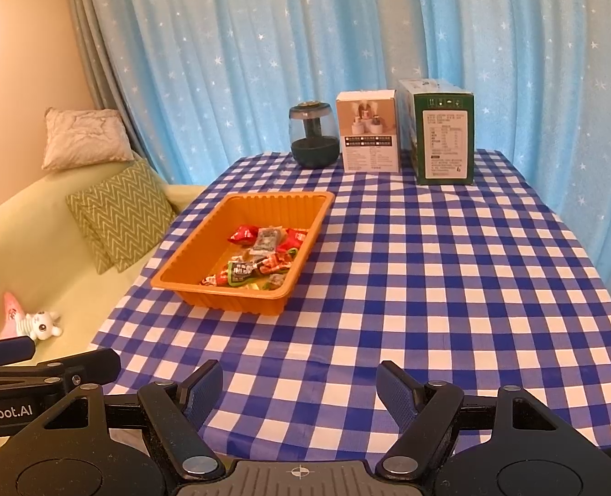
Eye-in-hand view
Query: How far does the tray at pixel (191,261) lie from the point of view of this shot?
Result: 527 millimetres
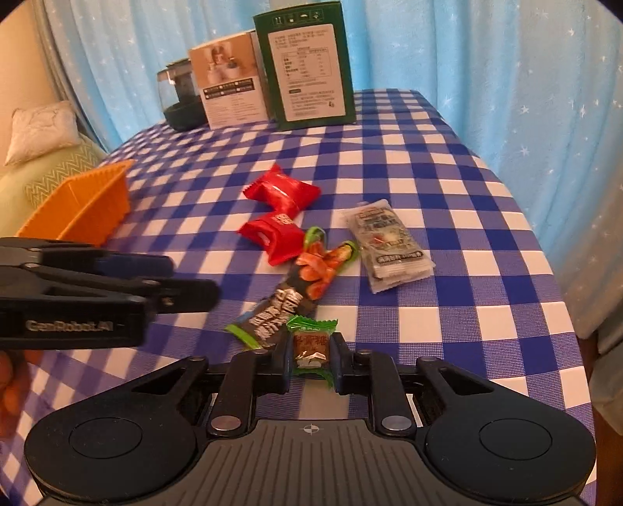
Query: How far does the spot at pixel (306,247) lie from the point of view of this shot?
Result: 216 millimetres
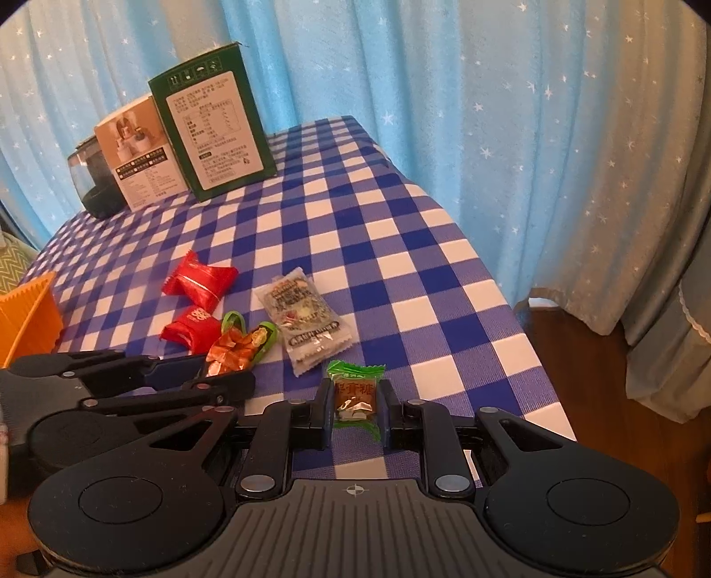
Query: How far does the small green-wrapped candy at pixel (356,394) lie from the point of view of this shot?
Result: 133 millimetres
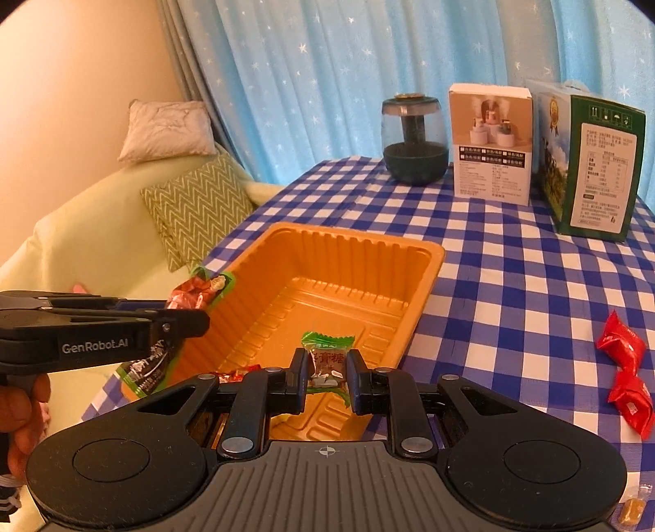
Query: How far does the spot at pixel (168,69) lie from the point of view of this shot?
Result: 1155 millimetres
